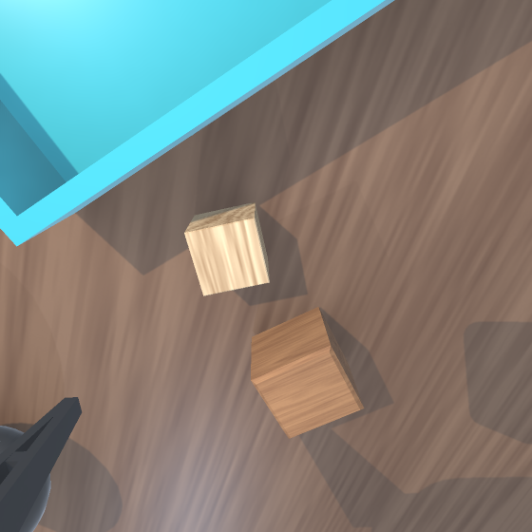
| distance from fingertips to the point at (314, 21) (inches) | 3.5 |
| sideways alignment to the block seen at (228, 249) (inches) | left by 1.0 |
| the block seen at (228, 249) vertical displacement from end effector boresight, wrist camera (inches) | up by 0.7 |
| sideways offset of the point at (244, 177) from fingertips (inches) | left by 0.8 |
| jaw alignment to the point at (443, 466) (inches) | right by 3.1, down by 4.4 |
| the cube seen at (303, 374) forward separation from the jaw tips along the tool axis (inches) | 1.7 |
